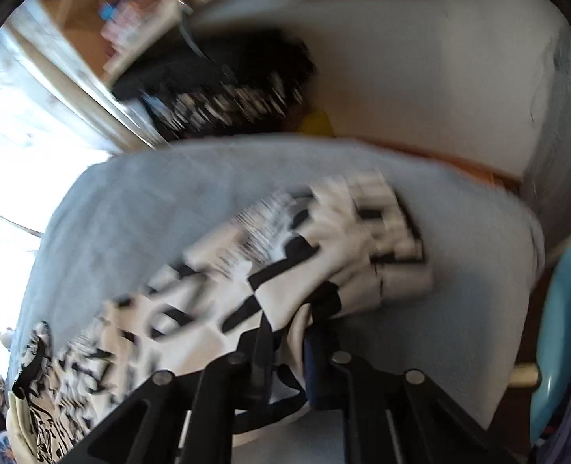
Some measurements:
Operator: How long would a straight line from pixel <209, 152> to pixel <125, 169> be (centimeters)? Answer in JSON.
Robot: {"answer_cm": 29.8}
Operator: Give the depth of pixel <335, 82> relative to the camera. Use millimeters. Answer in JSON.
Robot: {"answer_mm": 650}
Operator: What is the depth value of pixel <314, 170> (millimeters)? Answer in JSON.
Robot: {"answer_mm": 230}
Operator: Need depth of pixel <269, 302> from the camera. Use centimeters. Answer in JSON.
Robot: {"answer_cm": 10.4}
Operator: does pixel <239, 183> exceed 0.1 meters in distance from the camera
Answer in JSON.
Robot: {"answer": true}
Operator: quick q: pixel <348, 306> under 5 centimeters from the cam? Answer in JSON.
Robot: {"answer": false}
